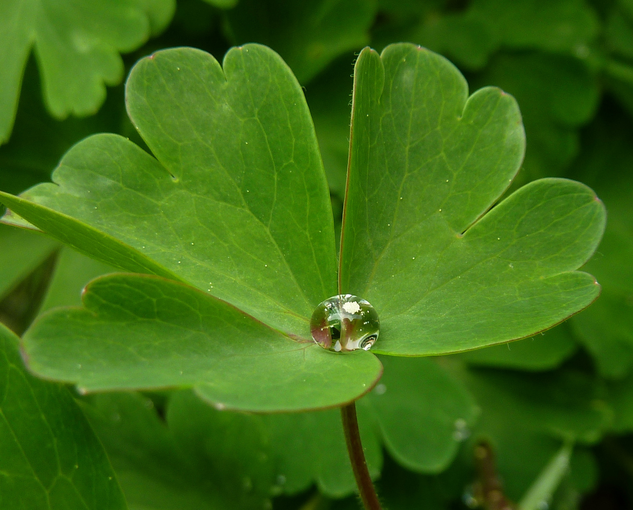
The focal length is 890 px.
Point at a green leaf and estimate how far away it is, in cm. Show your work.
Location: (188, 350)
Opposite edges: (33, 325), (373, 380)
Span in the image = sqrt((373 - 33)**2 + (380 - 325)**2) = 344 px
True span ~ 2.4 cm
Distance from the camera = focal length * true span / span in the image = 890 * 2.4 / 344 = 6.2 cm
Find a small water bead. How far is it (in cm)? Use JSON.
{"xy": [345, 324], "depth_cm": 6.7}
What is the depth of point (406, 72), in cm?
7.4
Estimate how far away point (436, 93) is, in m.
0.074
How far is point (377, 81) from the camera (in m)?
0.073
